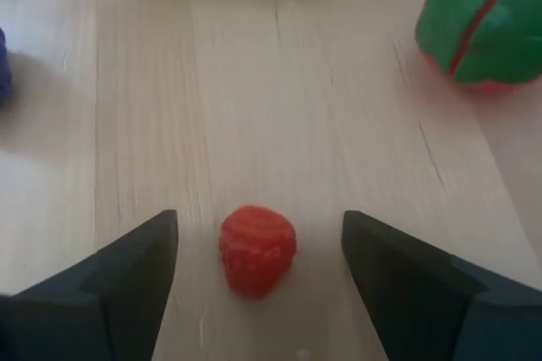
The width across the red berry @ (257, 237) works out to 2.1 cm.
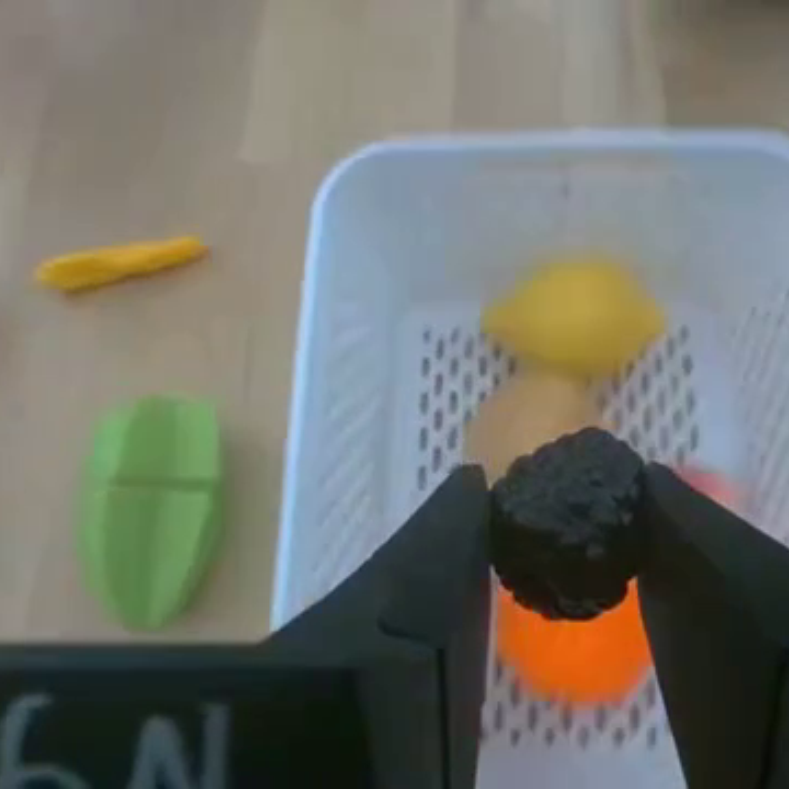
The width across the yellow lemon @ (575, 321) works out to 4.6 cm.
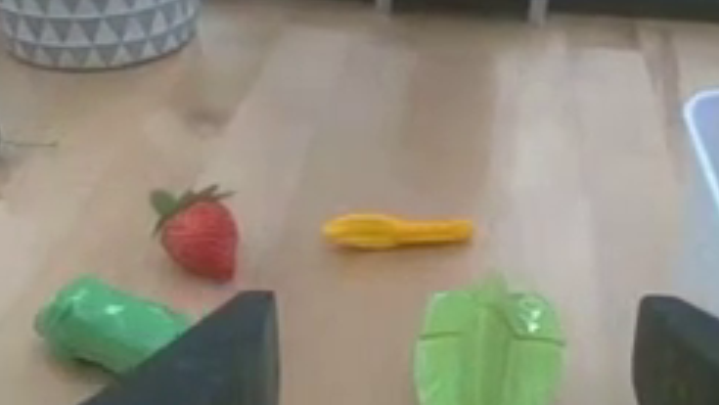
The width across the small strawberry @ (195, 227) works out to 3.2 cm.
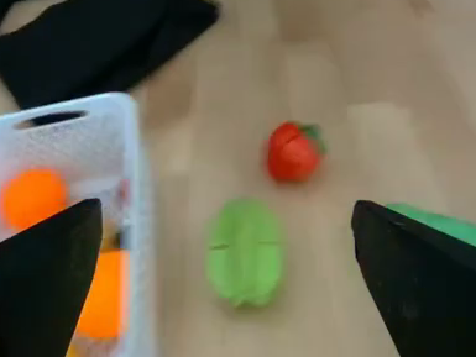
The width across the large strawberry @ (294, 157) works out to 4.1 cm.
